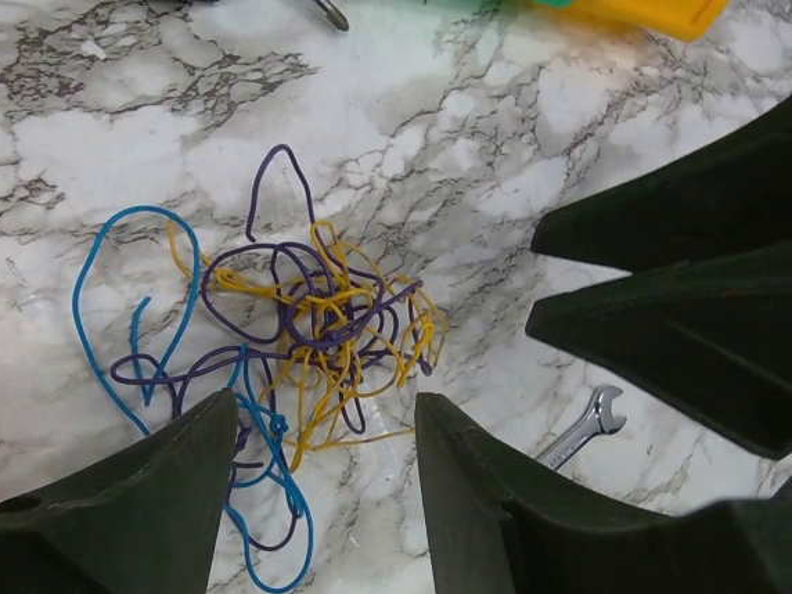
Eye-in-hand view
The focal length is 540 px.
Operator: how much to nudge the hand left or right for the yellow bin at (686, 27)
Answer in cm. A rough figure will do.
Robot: Close to 21 cm right.
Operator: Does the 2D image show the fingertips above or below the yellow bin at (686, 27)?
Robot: The fingertips appear below the yellow bin at (686, 27) in the 2D image.
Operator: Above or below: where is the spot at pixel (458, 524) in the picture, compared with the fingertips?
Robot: The spot at pixel (458, 524) appears below the fingertips in the picture.
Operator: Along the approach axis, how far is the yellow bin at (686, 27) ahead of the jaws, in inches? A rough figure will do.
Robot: 11 in more.
